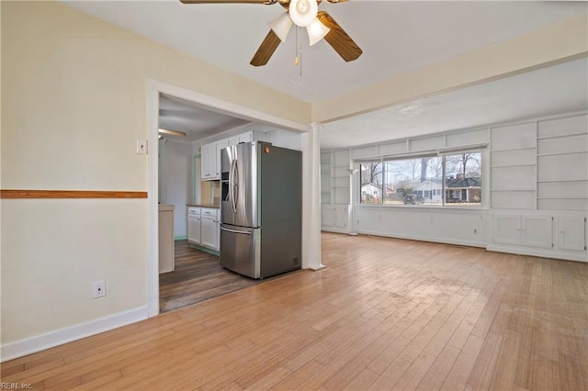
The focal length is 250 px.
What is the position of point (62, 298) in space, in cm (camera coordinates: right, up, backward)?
(-171, -76, -181)

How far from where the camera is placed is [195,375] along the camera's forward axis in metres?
1.49

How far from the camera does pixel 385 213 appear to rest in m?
6.72

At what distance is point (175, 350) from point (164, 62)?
2.45 m

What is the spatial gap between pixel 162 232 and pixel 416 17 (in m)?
3.71

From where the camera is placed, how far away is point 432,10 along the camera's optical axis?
1.87 meters

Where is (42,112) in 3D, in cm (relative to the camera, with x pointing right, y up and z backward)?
(-180, 60, -176)

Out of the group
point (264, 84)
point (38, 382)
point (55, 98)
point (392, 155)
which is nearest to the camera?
point (38, 382)

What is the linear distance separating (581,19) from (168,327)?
161 inches

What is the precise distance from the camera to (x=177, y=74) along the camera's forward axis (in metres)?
2.40

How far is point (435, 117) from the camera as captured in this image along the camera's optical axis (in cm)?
446

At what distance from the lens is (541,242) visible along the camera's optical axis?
4.49 metres

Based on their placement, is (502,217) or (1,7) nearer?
(1,7)

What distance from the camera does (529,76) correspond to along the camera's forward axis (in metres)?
2.95

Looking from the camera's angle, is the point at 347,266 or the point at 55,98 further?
the point at 347,266

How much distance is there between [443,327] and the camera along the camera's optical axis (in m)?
2.06

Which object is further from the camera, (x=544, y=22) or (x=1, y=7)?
(x=544, y=22)

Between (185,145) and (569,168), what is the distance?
7.92 meters

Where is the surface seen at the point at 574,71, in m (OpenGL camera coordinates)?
(3.20, 1.42, -2.80)

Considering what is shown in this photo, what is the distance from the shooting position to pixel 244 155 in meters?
3.29

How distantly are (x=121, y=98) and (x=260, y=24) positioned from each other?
133cm

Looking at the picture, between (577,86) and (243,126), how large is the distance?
4.86 m

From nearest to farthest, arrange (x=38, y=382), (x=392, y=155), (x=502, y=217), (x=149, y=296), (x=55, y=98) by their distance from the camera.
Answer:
1. (x=38, y=382)
2. (x=55, y=98)
3. (x=149, y=296)
4. (x=502, y=217)
5. (x=392, y=155)
